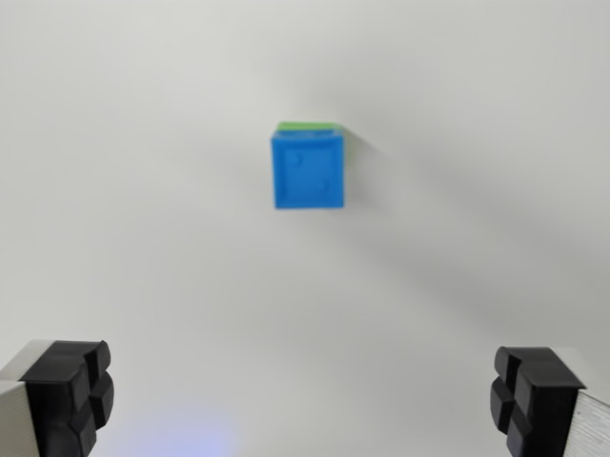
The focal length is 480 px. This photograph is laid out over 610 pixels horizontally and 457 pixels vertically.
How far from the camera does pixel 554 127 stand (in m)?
0.464

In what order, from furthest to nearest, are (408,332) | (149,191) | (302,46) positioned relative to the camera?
(408,332) → (149,191) → (302,46)

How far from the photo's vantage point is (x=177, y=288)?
51.3cm

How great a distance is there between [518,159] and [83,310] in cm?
47.4

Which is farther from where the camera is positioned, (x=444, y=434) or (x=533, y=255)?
(x=444, y=434)

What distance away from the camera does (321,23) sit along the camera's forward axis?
1.442 feet

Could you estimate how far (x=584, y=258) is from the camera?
500 millimetres

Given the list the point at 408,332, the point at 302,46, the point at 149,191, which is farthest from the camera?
the point at 408,332

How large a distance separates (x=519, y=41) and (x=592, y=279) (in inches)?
10.01

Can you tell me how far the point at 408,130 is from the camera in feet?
1.528

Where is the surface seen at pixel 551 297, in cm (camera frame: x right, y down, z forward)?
(25.2, 7.1, 51.3)

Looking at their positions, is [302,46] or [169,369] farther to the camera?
[169,369]

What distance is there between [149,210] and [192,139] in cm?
8.6

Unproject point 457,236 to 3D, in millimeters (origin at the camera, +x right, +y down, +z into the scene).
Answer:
(149, 7, 495)

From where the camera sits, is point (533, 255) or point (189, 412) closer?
point (533, 255)

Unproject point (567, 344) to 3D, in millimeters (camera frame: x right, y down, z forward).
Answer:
(277, 124, 528)

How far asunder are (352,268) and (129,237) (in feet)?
0.762

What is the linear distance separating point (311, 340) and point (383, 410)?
0.399 feet

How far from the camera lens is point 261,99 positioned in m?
0.458

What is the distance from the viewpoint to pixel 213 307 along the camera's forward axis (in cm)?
51.9

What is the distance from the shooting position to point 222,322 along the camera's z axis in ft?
1.718

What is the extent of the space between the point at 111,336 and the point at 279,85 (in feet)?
1.060

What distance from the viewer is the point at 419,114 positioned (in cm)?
46.1
